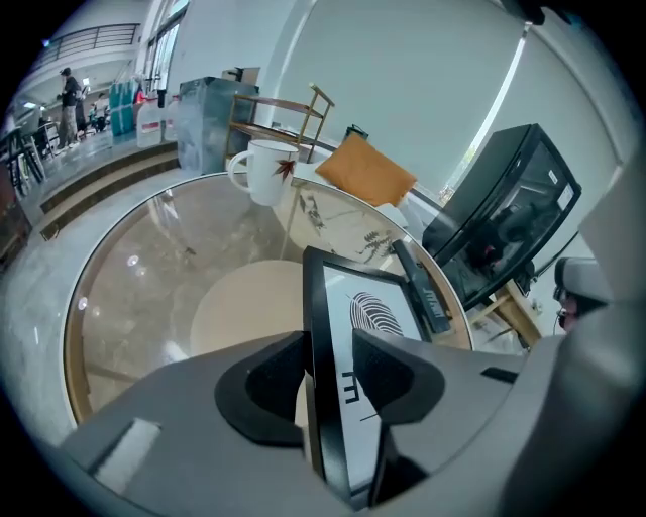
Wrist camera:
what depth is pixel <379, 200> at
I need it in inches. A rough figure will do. 33 inches from the camera.
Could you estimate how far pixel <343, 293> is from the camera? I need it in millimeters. I'd say 123 millimeters.
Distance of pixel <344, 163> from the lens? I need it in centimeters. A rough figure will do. 84 centimeters, roughly.
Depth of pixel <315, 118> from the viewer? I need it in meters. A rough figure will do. I'd estimate 1.06 meters.
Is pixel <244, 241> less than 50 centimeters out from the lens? yep
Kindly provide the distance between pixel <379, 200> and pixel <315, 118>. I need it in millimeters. 996 millimeters or so.
